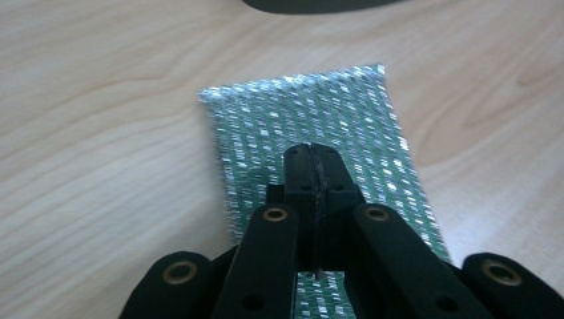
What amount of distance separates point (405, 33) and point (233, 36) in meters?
0.106

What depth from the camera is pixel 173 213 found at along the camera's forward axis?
0.130 meters

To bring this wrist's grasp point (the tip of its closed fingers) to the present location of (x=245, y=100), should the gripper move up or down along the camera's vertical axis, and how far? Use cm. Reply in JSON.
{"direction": "up", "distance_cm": 3.9}

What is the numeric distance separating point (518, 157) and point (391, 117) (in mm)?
70

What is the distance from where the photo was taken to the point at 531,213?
0.141 m

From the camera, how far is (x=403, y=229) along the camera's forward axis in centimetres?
6.8

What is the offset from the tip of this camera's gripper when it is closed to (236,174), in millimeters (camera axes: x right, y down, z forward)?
(-32, 0, 25)

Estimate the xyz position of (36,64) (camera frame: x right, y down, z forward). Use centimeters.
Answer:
(-13.2, -5.1, 15.4)

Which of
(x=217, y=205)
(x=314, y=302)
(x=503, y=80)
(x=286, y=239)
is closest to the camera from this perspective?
(x=286, y=239)

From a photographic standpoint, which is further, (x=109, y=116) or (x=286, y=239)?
(x=109, y=116)

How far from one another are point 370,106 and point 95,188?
0.142m

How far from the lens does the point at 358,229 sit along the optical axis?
0.228 feet

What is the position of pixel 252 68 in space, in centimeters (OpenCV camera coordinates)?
(-1.7, -5.1, 16.2)

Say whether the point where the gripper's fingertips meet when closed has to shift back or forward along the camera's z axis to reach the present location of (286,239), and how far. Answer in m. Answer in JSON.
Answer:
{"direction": "back", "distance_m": 0.049}

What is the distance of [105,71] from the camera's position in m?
0.156

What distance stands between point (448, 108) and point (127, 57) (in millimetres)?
181

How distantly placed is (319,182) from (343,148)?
0.202 ft

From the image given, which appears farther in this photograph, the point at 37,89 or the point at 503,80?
the point at 503,80

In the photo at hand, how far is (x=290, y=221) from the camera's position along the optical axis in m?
0.072

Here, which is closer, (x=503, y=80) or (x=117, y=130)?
(x=117, y=130)

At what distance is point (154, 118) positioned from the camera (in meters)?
0.147

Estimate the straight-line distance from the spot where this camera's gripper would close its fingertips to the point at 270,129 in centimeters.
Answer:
4.4

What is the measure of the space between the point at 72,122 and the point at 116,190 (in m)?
0.045

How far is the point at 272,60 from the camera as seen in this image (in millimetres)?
165

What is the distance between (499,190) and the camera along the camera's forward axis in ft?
0.472

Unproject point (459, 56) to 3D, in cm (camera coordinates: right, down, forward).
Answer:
(10.8, -6.3, 17.4)

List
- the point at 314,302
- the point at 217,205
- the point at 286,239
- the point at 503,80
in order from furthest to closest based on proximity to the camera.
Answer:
the point at 503,80 → the point at 217,205 → the point at 314,302 → the point at 286,239
